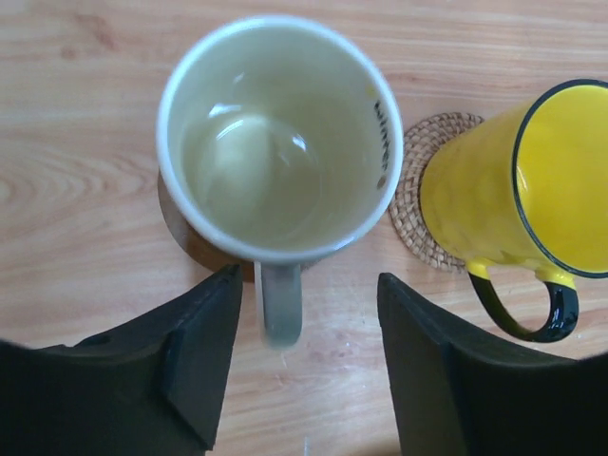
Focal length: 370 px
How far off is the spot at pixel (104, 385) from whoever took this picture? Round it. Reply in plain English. Roughly 2 inches.
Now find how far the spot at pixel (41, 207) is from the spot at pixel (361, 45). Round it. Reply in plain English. Around 8 inches.
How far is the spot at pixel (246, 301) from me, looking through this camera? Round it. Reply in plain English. 8 inches from the camera.
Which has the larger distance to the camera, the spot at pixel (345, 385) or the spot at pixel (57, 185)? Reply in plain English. That would be the spot at pixel (345, 385).
